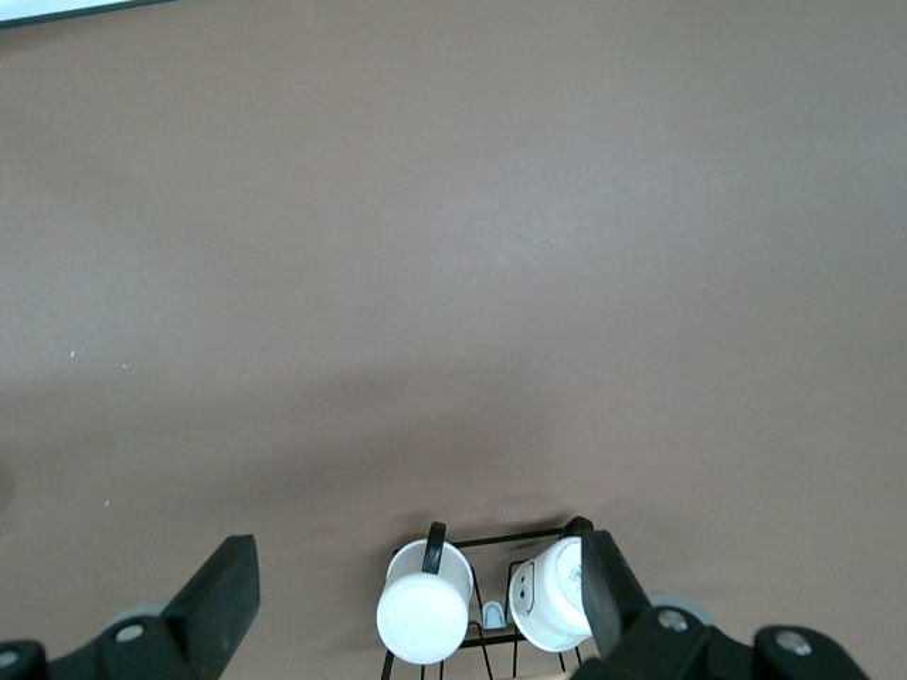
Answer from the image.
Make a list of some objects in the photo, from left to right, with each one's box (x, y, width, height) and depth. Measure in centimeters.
1. white mug: [377, 523, 96, 141], 50.1 cm
2. white mug: [509, 536, 82, 116], 50.1 cm

